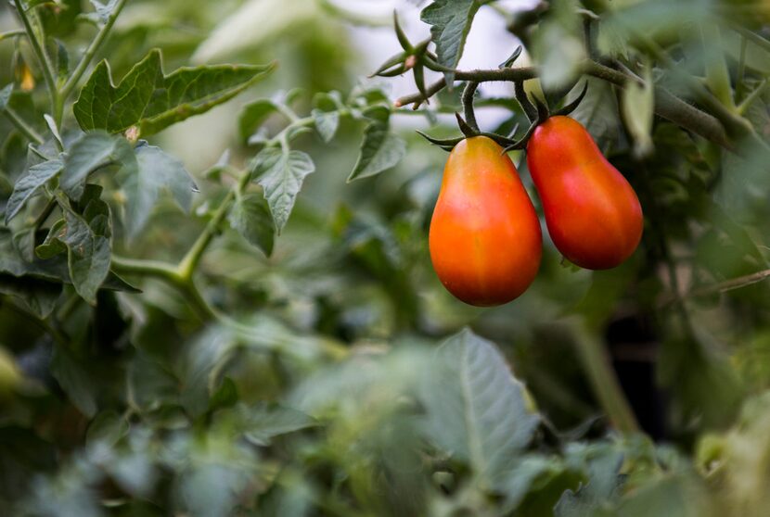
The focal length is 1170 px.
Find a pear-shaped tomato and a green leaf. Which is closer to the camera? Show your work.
Pear-shaped tomato: at (484, 227), depth ≈ 33.1 cm
Green leaf: at (159, 94), depth ≈ 37.0 cm
Depths: 33.1 < 37.0
Closer: pear-shaped tomato
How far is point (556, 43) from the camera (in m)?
0.293
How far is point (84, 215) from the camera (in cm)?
35.8
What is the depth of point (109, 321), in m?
0.453
